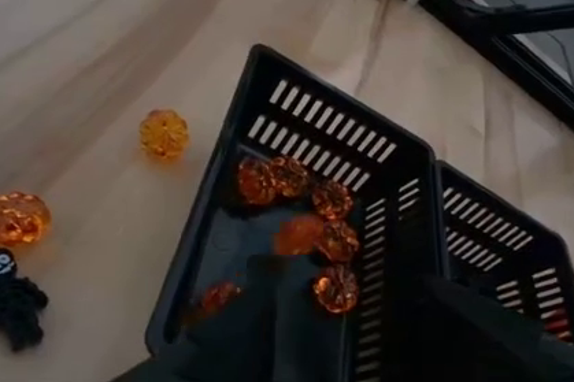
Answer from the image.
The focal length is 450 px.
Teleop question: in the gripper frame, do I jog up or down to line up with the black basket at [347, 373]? The gripper should go down.
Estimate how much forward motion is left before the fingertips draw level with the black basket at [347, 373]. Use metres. 0.075 m in the pointing direction.
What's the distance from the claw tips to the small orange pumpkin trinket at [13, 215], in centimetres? Close to 13.2 cm.
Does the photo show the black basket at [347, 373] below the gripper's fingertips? Yes.
